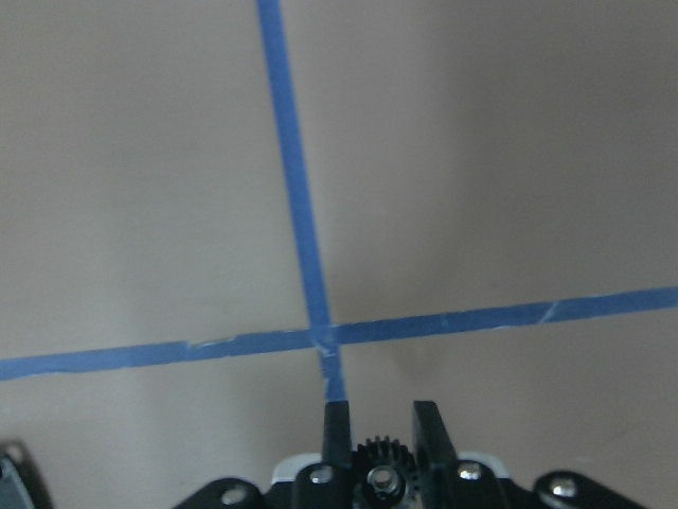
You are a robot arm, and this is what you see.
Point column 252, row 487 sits 10.9 centimetres from the camera.
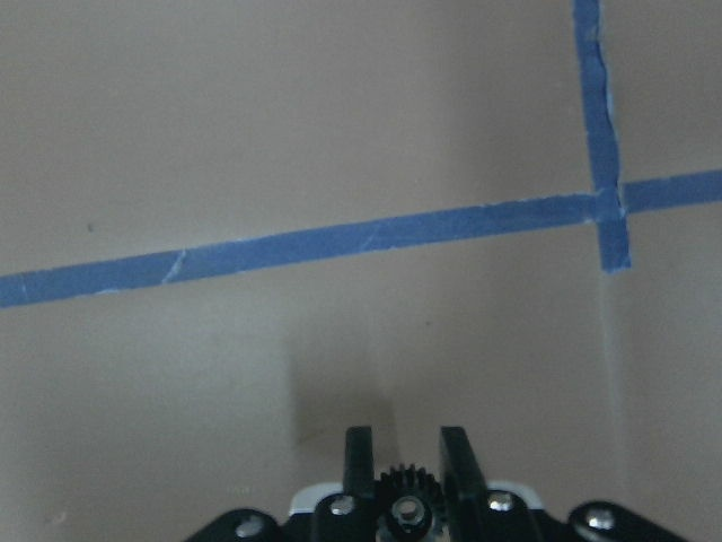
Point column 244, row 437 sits 16.8 centimetres from the camera.
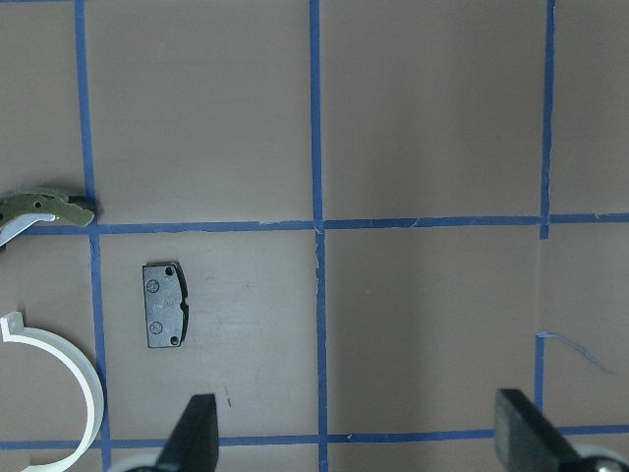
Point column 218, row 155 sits 47.9 centimetres from the camera.
